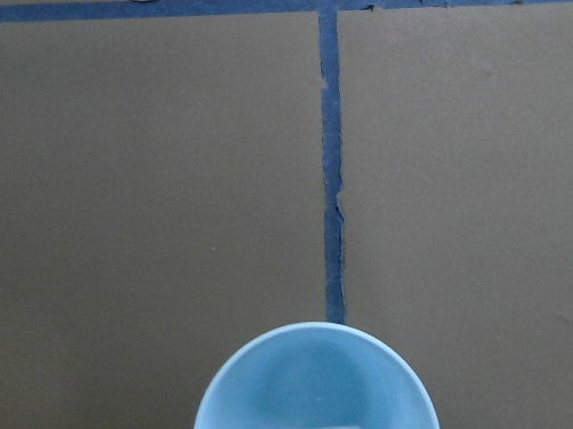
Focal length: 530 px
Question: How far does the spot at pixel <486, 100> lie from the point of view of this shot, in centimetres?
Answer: Its depth is about 26.2cm.

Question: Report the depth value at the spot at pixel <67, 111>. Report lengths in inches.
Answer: Its depth is about 10.6in.

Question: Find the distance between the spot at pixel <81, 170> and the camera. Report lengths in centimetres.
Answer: 26.5cm or so.

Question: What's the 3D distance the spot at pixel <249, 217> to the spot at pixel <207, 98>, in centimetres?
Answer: My estimate is 6.5cm.

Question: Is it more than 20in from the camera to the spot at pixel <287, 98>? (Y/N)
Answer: N.

